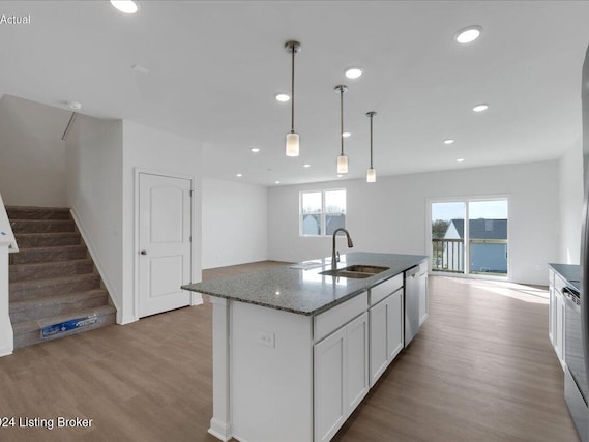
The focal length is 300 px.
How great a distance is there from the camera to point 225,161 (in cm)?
633

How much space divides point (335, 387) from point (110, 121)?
4329 millimetres

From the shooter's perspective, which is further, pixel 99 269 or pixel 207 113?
pixel 99 269

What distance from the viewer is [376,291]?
229 centimetres

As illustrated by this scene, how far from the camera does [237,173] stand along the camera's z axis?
761 cm

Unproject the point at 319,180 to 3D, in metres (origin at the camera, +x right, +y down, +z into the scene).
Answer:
(0.76, -1.20, 8.81)

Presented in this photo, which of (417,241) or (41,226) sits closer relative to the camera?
(41,226)

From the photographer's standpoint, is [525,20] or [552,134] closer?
[525,20]

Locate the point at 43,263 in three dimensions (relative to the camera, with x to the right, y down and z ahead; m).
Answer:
(-3.43, 0.58, 4.22)

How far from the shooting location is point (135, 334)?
356 cm

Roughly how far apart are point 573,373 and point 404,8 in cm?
251

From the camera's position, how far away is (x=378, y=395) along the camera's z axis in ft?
7.43

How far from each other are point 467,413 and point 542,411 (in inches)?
21.8

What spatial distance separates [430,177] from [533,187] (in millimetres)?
2091

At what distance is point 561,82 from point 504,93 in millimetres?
446

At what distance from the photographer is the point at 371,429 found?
190 cm

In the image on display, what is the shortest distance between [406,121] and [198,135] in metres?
3.00

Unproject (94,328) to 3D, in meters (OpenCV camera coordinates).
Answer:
(-2.47, 1.34, 3.79)

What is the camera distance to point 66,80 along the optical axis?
2.91 metres

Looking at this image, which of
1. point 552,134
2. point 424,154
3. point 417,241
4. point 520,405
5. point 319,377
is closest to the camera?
point 319,377

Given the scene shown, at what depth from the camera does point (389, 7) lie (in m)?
1.81

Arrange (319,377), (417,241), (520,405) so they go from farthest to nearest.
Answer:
(417,241) → (520,405) → (319,377)

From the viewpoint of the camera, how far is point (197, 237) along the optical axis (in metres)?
4.84
